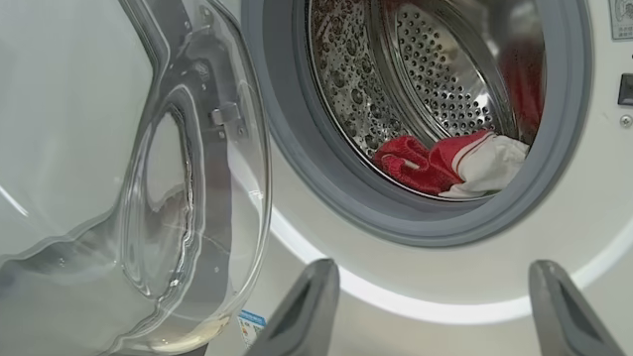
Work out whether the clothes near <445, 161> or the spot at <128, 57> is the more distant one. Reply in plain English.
Of the pair the clothes near <445, 161> and the spot at <128, 57>, the one farther out is the clothes near <445, 161>.
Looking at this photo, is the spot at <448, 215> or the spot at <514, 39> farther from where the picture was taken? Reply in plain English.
In terms of distance to the camera, between the spot at <448, 215> and the spot at <514, 39> the larger belongs to the spot at <514, 39>.
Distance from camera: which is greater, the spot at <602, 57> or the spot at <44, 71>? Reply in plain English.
Comparing the spot at <44, 71> and the spot at <602, 57>, the more distant object is the spot at <602, 57>.
